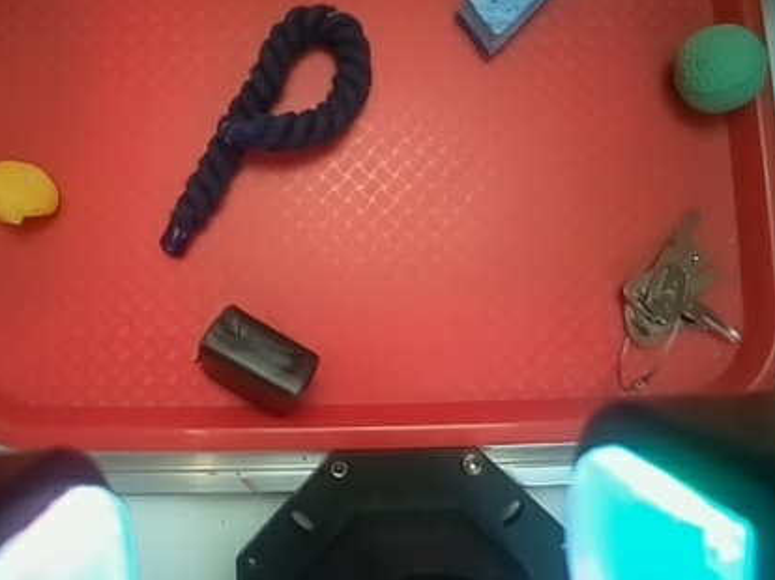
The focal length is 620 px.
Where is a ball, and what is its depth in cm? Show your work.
Pixel: (719, 70)
Edge pixels: (674, 70), (766, 70)
Apparent span = 766 − 674 = 92 px
Physical span ≈ 4.0 cm
Distance from the camera = focal length × physical span ÷ apparent span = 620 × 4.0 ÷ 92 = 27.0 cm
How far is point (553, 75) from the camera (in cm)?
30.2
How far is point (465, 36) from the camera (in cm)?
30.3
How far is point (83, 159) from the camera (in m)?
0.295
